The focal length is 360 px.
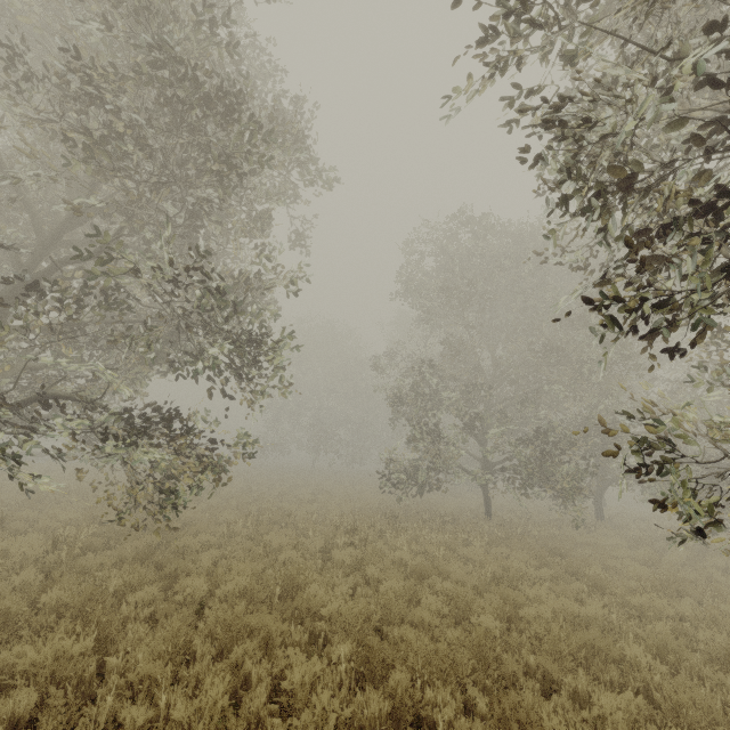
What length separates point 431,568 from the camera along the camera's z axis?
8.80 metres

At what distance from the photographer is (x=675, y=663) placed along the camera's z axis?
566cm

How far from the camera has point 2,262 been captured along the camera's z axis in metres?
11.2

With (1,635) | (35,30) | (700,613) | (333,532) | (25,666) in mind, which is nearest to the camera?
(25,666)

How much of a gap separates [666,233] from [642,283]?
16.0 inches

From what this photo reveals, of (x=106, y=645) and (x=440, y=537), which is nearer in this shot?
(x=106, y=645)

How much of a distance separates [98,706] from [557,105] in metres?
7.37

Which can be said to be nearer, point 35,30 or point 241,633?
point 241,633

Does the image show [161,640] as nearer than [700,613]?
Yes

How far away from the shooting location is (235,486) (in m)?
22.2

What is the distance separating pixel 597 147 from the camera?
3035 millimetres

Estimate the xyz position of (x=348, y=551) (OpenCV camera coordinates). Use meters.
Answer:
(-0.42, 4.72, 9.23)

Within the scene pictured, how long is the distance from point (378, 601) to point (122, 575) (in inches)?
179

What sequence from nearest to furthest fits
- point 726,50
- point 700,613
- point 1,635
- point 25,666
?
point 726,50, point 25,666, point 1,635, point 700,613

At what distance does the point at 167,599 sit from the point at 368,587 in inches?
156

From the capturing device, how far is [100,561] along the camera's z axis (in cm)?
756

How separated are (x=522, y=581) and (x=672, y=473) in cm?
710

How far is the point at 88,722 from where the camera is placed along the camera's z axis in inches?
155

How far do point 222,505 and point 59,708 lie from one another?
12.2 metres

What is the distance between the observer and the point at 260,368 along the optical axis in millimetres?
7816

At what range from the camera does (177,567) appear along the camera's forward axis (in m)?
7.82

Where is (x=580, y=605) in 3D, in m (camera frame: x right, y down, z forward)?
(4.83, 5.40, 8.20)
